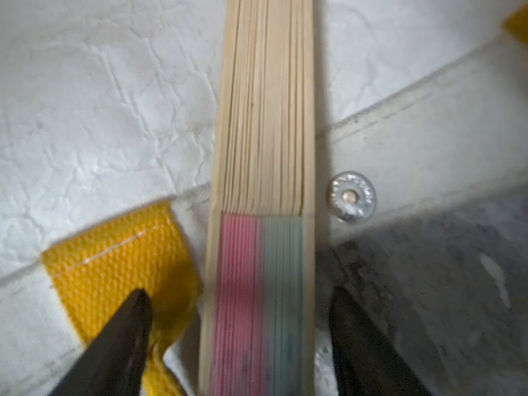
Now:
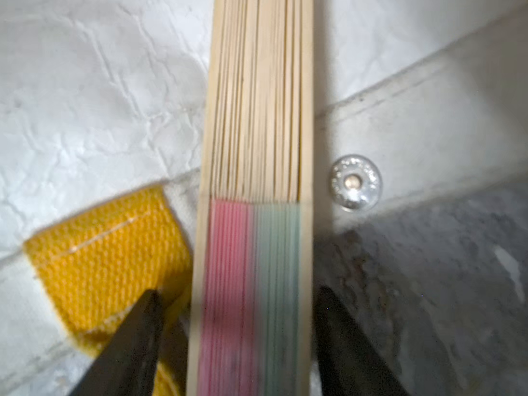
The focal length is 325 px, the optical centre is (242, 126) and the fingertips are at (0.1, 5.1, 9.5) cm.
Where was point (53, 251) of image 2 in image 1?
[68, 262]
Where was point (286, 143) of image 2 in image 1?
[291, 161]
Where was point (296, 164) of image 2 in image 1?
[300, 180]
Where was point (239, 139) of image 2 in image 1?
[249, 159]
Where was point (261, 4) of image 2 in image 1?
[268, 37]
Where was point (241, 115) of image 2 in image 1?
[251, 137]
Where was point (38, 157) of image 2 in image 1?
[56, 174]
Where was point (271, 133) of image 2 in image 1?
[278, 153]
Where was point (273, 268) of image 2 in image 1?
[280, 276]
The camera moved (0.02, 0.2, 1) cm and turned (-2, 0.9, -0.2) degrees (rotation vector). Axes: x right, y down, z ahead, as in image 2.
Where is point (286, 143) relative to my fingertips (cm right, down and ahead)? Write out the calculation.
In image 1: (291, 161)
Lens distortion: small
Corrected for the turn = (291, 161) rotated by (2, -0.9, 0.2) degrees = (286, 150)
Parallax in y = 150 - 143 = 7 px, too small to triangulate
Estimated depth ~ 8.2 cm
Right of the camera = (x - centre x) * depth / focal length = (286 - 242) * 8.2 / 325 = 1.1 cm
Down from the camera = (y - centre y) * depth / focal length = (143 - 126) * 8.2 / 325 = 0.4 cm
From the fingertips = (right, down, depth) - fingertips = (1.1, 0.4, 8.2) - (0.1, 5.1, 9.5) = (1.0, -4.7, -1.3) cm
Between the fingers? no
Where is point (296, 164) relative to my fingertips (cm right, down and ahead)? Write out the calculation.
In image 1: (300, 180)
Lens distortion: small
Corrected for the turn = (300, 180) rotated by (2, -0.9, 0.2) degrees = (294, 168)
Parallax in y = 168 - 164 = 4 px, too small to triangulate
Estimated depth ~ 8.1 cm
Right of the camera = (x - centre x) * depth / focal length = (296 - 242) * 8.1 / 325 = 1.3 cm
Down from the camera = (y - centre y) * depth / focal length = (164 - 126) * 8.1 / 325 = 0.9 cm
From the fingertips = (right, down, depth) - fingertips = (1.3, 0.9, 8.1) - (0.1, 5.1, 9.5) = (1.2, -4.2, -1.4) cm
Between the fingers? no
